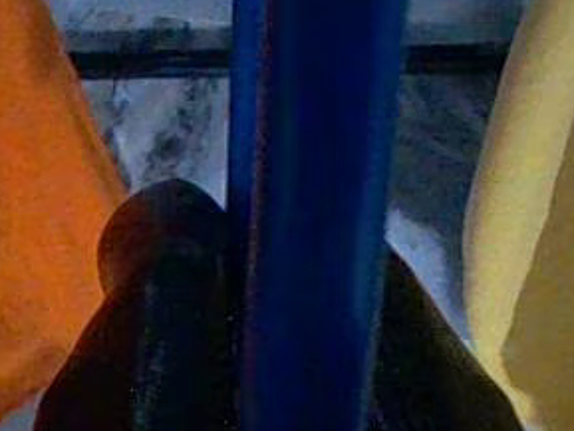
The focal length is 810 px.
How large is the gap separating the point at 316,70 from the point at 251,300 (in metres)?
0.02

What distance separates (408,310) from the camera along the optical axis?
72 millimetres

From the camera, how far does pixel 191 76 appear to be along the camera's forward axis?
78.2 centimetres

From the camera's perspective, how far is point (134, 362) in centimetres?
6.3

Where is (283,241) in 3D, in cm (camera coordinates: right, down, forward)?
(0.0, 0.2, 5.3)

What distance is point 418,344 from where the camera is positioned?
0.229 ft

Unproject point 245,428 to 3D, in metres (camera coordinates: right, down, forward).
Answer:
(-0.003, 0.015, 0.056)

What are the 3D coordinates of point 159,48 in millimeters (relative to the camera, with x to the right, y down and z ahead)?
(-126, -165, 785)

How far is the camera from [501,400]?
6.9cm

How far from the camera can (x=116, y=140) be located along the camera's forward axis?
766mm

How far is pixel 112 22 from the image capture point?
0.79 meters

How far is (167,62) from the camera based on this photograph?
2.567ft

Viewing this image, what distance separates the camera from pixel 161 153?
0.76m

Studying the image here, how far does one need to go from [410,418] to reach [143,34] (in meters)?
0.76
